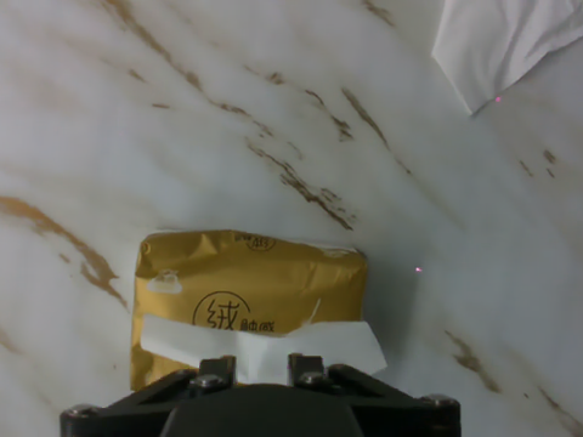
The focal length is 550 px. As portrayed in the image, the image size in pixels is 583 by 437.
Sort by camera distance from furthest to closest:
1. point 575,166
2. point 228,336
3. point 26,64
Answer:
point 575,166
point 26,64
point 228,336

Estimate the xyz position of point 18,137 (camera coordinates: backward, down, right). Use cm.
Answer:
(-33.0, -4.9, -16.7)

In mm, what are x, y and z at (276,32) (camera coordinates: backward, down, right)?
(-332, -113, -9)

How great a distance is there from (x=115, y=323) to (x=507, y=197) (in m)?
0.26

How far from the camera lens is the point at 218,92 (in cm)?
33.4

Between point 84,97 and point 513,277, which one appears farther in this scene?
point 513,277

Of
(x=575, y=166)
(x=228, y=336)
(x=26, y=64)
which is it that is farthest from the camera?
(x=575, y=166)

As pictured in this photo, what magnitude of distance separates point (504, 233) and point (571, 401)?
11.9 cm

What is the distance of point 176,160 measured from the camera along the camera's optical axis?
0.34 m

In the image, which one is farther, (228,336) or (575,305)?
(575,305)

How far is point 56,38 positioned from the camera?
1.070 ft

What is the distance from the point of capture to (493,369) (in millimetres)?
359

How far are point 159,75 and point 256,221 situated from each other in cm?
10.7

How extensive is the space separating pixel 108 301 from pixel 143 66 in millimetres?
147

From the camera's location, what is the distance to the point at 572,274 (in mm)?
355

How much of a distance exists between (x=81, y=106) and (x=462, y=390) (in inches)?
11.74

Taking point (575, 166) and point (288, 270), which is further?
point (575, 166)

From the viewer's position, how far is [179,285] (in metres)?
0.29

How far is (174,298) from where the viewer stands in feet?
0.95

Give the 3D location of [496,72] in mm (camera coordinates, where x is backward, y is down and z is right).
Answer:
(-336, -88, 123)

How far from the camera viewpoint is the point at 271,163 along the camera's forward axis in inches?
13.35

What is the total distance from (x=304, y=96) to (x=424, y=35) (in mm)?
81

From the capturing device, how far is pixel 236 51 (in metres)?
0.33
